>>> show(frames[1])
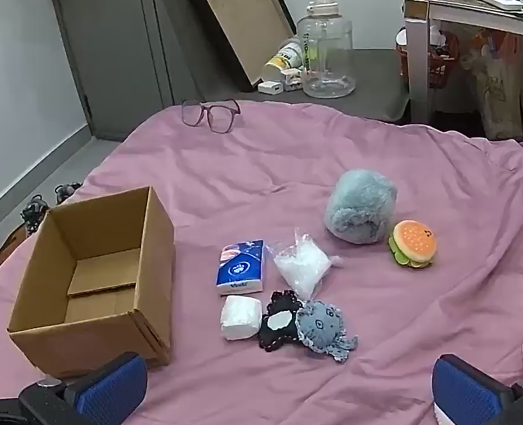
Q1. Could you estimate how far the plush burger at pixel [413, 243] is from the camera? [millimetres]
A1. 491

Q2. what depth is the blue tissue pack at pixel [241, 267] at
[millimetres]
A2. 508

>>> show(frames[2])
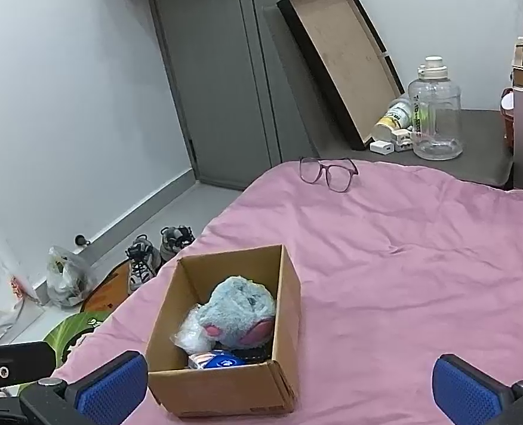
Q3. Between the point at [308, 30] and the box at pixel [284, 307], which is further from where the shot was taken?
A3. point at [308, 30]

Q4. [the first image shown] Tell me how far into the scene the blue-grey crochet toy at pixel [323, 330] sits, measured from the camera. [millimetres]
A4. 418

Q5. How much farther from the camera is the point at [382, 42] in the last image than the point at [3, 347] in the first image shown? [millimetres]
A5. 752

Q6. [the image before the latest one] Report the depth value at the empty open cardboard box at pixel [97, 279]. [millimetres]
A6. 556

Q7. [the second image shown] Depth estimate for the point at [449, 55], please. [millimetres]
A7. 1137

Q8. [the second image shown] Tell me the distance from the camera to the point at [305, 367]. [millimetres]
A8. 516

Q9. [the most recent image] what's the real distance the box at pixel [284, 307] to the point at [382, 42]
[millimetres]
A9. 1022

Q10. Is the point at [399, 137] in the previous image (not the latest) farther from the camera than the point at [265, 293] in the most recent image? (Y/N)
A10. Y

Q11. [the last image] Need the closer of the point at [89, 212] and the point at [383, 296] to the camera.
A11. point at [383, 296]

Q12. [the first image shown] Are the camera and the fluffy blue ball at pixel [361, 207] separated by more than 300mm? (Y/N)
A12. Y

